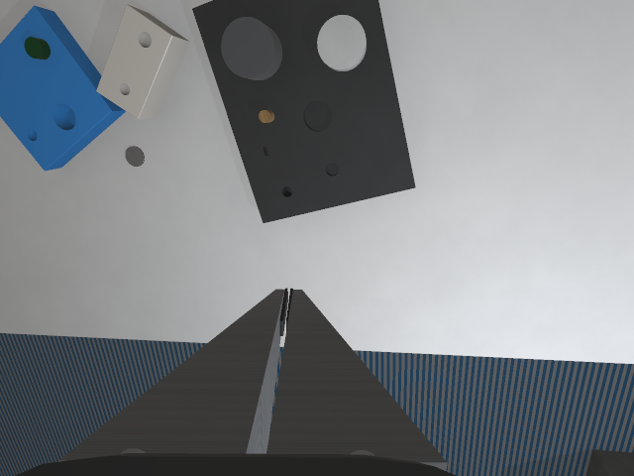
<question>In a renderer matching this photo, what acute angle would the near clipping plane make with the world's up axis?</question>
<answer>About 69 deg.</answer>
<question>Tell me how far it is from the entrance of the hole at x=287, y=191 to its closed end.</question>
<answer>About 2.2 cm.</answer>
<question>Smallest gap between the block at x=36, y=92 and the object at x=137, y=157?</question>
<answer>About 3.1 cm.</answer>
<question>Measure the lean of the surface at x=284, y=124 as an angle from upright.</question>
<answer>About 90 deg.</answer>
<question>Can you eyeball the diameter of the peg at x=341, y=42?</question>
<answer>About 4.3 cm.</answer>
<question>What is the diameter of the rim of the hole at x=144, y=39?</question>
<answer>About 1.4 cm.</answer>
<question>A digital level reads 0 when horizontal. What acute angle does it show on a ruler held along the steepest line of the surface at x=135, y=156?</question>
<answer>About 0 deg.</answer>
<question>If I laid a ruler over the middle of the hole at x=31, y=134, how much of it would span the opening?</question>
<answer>About 1.4 cm.</answer>
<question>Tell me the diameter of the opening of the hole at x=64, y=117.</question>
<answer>About 2.8 cm.</answer>
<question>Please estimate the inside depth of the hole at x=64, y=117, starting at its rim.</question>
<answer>About 2.3 cm.</answer>
